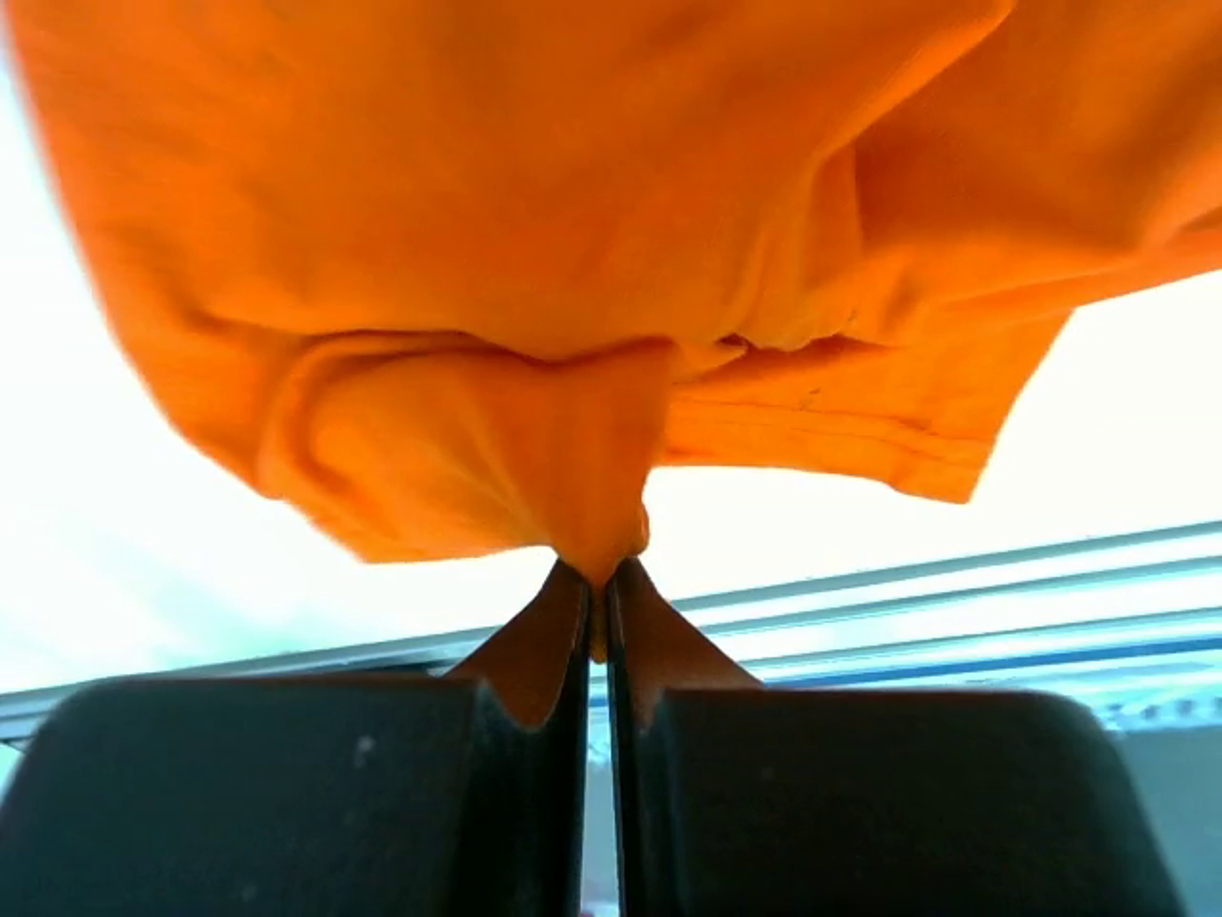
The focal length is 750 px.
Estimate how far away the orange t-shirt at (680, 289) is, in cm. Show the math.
True span ≈ 21.2 cm
Endpoints: (100, 289), (1129, 289)
Span in pixels = 1129 − 100 = 1029 px
Distance = focal length × true span / span in pixels = 750 × 21.2 / 1029 = 15.5 cm
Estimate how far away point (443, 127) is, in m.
0.133
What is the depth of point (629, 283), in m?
0.144
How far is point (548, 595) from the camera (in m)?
0.111
